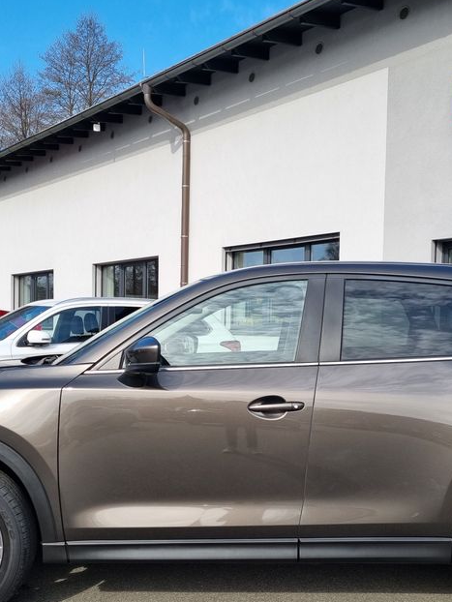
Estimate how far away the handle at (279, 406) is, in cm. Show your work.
Endpoints: (247, 406), (304, 406)
Actual size ≈ 24.6 cm
Apparent size = 304 - 247 = 57 px
Focal length ≈ 740 px
Distance from the camera = focal length * actual size / apparent size = 740 * 24.6 / 57 = 319.4 cm
